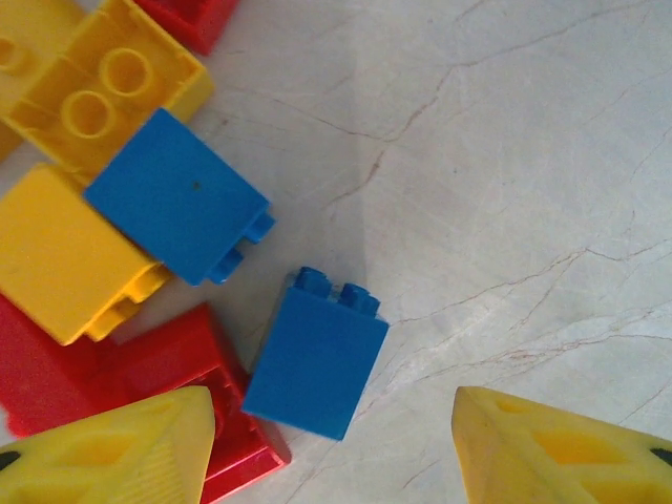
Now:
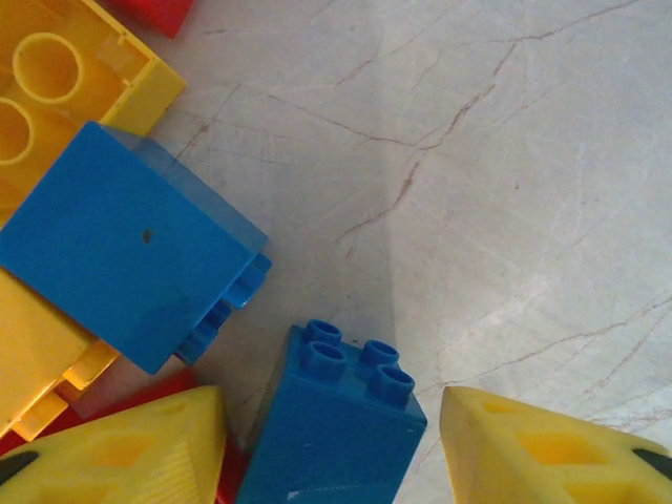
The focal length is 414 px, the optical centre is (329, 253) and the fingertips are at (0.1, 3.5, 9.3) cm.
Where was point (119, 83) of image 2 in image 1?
[173, 84]
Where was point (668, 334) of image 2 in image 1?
[569, 284]
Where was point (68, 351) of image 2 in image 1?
[135, 268]
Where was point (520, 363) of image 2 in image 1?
[461, 305]
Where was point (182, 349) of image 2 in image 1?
[214, 271]
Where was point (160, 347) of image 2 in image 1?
[200, 267]
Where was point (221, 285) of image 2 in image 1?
[243, 224]
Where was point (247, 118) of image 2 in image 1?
[257, 115]
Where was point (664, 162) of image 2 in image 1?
[558, 155]
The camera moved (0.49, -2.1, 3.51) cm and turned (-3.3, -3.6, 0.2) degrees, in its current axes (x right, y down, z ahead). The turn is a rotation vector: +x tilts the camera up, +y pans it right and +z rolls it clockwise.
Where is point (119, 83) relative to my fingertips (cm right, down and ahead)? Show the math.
Match in image 1: (173, 84)
Lens distortion: small
Corrected for the turn = (173, 84) rotated by (3.3, 3.6, -0.2) degrees = (198, 60)
Shift in x = 198 - 119 = 79 px
Pixels from centre = 198 - 329 = -131 px
Depth = (focal length * move right - pixels from centre * move ahead) / shift = (414 * 0.49 - (-131) * 3.51) / 79 = (202.86 - (-459.81)) / 79 = 662.67 / 79 = 8.4 cm
Right of the camera = (x - centre x) * depth / focal length = (119 - 329) * 8.4 / 414 = -4.3 cm
Down from the camera = (y - centre y) * depth / focal length = (83 - 253) * 8.4 / 414 = -3.4 cm
Offset = (right, down, depth) - fingertips = (-4.3, -3.4, 8.4) - (0.1, 3.5, 9.3) = (-4.4, -6.9, -0.9) cm
Between the fingers? no
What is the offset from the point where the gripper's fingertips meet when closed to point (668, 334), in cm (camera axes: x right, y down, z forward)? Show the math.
Match in image 1: (569, 284)
Lens distortion: small
Corrected for the turn = (569, 284) rotated by (3.3, 3.6, -0.2) degrees = (604, 260)
Shift in y = 260 - 334 = -74 px
Pixels from centre = 260 - 253 = 7 px
Depth = (focal length * move down - pixels from centre * move ahead) / shift = (414 * (-2.1) - 7 * 3.51) / (-74) = (-869.4 - 24.57) / (-74) = -893.97 / (-74) = 12.1 cm
Right of the camera = (x - centre x) * depth / focal length = (668 - 329) * 12.1 / 414 = 9.9 cm
Down from the camera = (y - centre y) * depth / focal length = (334 - 253) * 12.1 / 414 = 2.4 cm
Offset = (right, down, depth) - fingertips = (9.9, 2.4, 12.1) - (0.1, 3.5, 9.3) = (9.8, -1.1, 2.8) cm
Between the fingers? no
